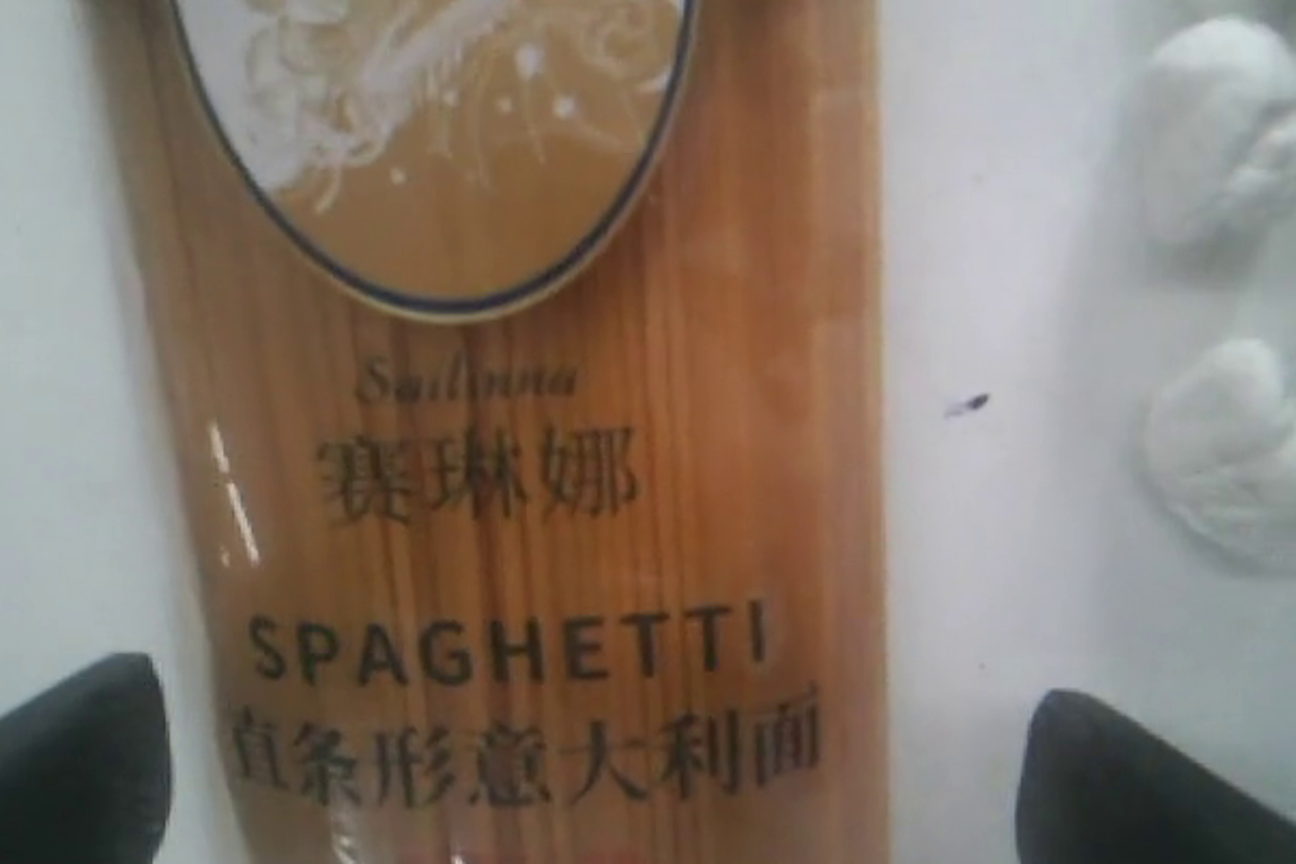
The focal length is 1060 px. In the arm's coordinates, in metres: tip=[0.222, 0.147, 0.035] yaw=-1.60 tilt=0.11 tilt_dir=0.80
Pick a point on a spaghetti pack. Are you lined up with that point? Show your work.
Spaghetti pack: pixel (546, 536)
Where the gripper would land: (601, 751)
Gap right in the picture ~ -0.006 m
Gap up in the picture ~ 0.026 m
Picture right, in the arm's axes = (cos(yaw), sin(yaw)) = (cos(-1.60), sin(-1.60)) = (-0.029, -1.000)
Picture up, in the arm's axes = (-sin(yaw), cos(yaw)) = (1.000, -0.029)
Move = gap right * picture right + gap up * picture up = -0.006 * (-0.029, -1.000) + 0.026 * (1.000, -0.029) = (0.026, 0.005) m
Goal = tip + move = (0.222, 0.147) + (0.026, 0.005) = (0.248, 0.152) m
Length of the move = sqrt(0.026**2 + 0.005**2) = 0.026 m
Lined up (within 0.02 m)? 0.026 >= 0.02, so no
